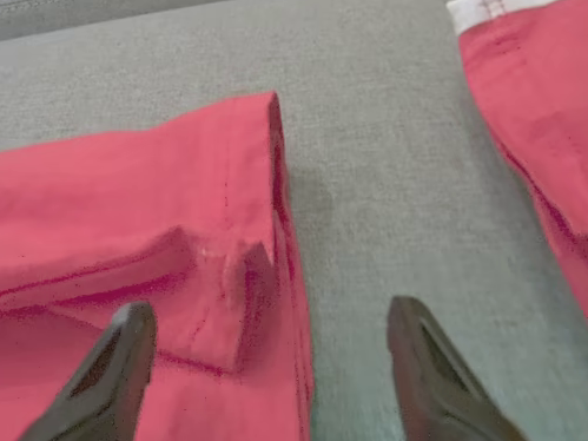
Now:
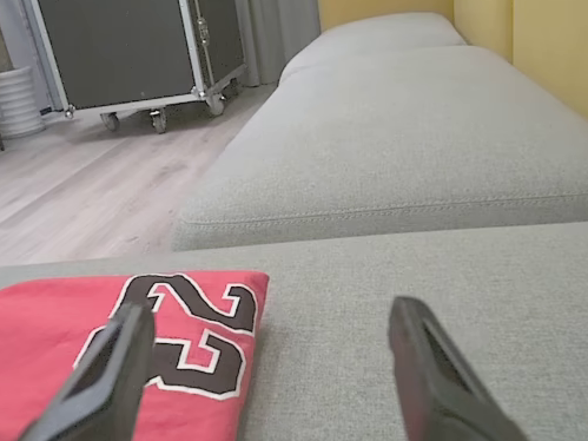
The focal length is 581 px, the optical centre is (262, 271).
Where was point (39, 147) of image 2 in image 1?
out of view
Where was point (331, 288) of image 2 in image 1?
[4, 125]
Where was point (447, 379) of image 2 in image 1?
on the gripper
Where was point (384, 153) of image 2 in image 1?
out of view
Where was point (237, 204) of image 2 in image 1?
out of view
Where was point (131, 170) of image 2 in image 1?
out of view
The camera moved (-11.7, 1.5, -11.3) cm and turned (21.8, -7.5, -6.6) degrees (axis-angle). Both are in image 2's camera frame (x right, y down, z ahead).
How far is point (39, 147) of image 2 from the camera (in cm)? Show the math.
In image 1: out of view, so can't triangulate
Depth by eye ~ 293.5 cm
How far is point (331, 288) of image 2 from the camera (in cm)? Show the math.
In image 1: (4, 125)
Lens distortion: small
Without the rotation = (4, 125) rotated by (-21.8, 7.5, 6.6) degrees = (101, 328)
Disparity in x = 101 - 331 = -230 px
Pixels from centre = 101 - 262 = -161 px
Depth = (focal length * move right - pixels from centre * move ahead) / disparity = (581 * (-11.7) - (-161) * (-11.3)) / (-230) = (-6797.7 - 1819.3) / (-230) = -8617 / (-230) = 37.5 cm
